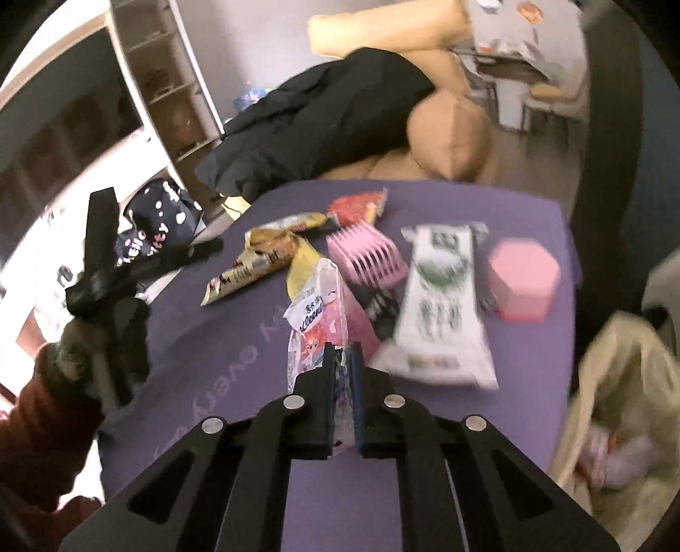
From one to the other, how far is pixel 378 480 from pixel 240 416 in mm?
123

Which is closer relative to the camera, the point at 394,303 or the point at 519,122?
the point at 394,303

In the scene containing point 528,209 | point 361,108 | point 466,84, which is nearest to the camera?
point 528,209

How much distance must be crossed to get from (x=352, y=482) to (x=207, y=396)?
15.7 centimetres

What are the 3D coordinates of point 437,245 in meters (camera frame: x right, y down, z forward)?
(0.086, -0.036, 0.221)

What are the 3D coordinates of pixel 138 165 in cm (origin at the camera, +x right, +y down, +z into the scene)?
(-129.0, -77.0, 117.4)

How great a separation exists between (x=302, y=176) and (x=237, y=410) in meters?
0.471

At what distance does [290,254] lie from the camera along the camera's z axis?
0.974ft

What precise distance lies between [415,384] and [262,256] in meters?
0.214

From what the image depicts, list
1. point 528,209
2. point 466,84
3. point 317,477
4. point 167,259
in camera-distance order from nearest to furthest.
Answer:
point 317,477, point 167,259, point 528,209, point 466,84

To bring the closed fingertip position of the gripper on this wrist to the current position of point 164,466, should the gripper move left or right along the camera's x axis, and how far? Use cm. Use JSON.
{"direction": "left", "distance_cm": 4.6}

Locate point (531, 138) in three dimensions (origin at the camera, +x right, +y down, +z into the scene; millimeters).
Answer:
(1746, -1351, 1649)

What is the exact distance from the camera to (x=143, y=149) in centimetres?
114.5

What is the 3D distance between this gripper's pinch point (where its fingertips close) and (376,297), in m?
0.086

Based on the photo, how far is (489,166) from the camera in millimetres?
383

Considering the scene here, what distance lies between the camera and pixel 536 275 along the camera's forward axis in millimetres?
161

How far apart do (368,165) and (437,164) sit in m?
0.224

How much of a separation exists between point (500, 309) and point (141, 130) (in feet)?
6.305

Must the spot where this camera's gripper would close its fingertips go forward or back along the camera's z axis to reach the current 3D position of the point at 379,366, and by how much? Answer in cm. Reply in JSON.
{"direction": "forward", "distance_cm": 3.6}

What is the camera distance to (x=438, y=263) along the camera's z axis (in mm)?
206

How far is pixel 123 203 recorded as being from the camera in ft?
3.997

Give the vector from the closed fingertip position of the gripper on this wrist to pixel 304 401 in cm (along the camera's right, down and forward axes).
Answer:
(-1.2, 0.0, -5.2)

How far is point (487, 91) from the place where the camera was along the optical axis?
6.639 feet

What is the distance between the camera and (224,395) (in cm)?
20.7

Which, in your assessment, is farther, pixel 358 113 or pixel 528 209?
pixel 358 113

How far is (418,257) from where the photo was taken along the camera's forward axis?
0.695ft

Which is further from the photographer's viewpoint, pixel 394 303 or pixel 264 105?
pixel 264 105
